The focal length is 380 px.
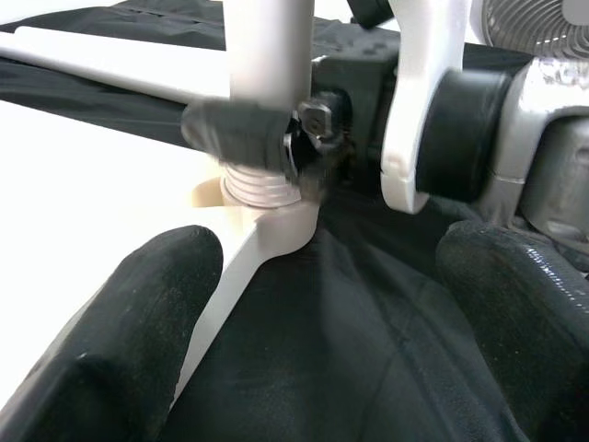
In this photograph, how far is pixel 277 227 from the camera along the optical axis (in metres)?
0.17

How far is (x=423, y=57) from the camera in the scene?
10.4cm

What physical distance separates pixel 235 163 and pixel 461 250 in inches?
3.58

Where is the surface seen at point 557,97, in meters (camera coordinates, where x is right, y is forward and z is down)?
(0.067, 0.096, -0.032)

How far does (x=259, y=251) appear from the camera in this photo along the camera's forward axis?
0.17 meters

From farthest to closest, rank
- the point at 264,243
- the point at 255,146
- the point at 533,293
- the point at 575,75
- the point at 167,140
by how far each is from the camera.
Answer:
the point at 167,140, the point at 264,243, the point at 255,146, the point at 575,75, the point at 533,293

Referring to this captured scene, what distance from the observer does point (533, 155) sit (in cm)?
10.1

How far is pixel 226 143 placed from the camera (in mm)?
134

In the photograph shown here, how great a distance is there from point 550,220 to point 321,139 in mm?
70

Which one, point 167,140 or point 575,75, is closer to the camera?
point 575,75

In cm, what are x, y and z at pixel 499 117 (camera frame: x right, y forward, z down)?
(5.5, 10.3, -2.9)

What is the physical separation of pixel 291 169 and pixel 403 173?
1.44 inches

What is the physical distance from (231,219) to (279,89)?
59mm

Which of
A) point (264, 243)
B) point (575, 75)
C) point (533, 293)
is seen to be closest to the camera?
point (533, 293)

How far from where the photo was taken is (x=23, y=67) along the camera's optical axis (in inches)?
12.03

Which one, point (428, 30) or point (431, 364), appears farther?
point (431, 364)

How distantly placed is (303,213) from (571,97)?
0.11 meters

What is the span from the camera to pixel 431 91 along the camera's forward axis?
4.23 inches

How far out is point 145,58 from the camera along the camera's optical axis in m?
0.29

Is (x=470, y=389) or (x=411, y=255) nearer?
(x=470, y=389)

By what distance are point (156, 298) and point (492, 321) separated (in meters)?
0.07

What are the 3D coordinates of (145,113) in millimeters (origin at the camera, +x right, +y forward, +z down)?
(-116, 268, -77)

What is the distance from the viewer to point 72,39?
0.31m
